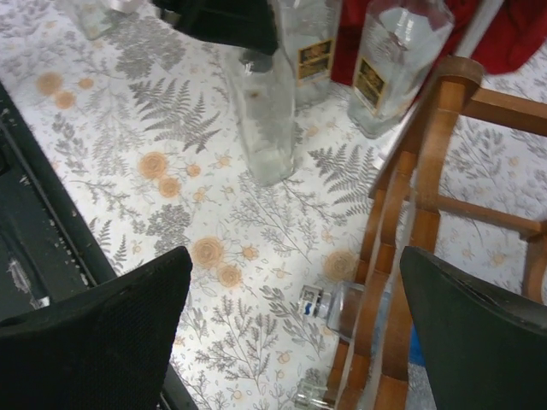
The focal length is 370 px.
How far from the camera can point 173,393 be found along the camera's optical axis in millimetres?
440

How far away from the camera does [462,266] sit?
45.5 centimetres

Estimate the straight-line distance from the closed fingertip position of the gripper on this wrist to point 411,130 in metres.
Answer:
0.212

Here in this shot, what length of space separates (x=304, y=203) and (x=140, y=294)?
0.396 m

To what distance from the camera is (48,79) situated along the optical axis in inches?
22.63

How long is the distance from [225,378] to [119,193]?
0.913 ft

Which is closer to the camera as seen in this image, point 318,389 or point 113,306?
point 113,306

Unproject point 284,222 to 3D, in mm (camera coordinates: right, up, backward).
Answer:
(15, -23, -487)

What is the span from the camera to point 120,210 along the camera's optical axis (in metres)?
0.507

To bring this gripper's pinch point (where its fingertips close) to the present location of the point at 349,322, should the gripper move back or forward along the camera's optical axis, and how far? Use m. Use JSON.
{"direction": "forward", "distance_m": 0.212}

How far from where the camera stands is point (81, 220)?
514mm

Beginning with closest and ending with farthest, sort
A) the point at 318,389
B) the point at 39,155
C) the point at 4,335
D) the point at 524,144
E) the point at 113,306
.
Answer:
the point at 4,335, the point at 113,306, the point at 318,389, the point at 524,144, the point at 39,155

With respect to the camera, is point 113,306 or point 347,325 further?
point 347,325

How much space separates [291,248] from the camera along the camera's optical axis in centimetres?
47.6

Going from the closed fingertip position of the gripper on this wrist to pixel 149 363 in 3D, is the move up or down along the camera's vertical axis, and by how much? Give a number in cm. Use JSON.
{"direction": "down", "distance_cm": 2.7}

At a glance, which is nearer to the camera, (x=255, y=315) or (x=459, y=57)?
(x=459, y=57)

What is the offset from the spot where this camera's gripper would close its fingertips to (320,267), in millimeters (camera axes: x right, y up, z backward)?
(50, -60, -318)

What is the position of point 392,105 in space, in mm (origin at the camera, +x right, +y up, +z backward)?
(141, 118, -428)

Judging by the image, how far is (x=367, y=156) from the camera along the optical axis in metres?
0.505

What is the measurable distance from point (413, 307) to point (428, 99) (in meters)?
0.181

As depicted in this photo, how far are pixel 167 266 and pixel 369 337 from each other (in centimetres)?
23.8

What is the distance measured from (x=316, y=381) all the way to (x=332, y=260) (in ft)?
0.473

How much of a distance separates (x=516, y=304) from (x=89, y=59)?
648mm

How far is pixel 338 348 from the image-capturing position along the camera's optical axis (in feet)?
1.419

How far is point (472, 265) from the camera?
45.4 cm

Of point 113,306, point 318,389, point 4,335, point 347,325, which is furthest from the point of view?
point 318,389

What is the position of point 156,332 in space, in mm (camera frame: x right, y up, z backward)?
(-36, -39, -116)
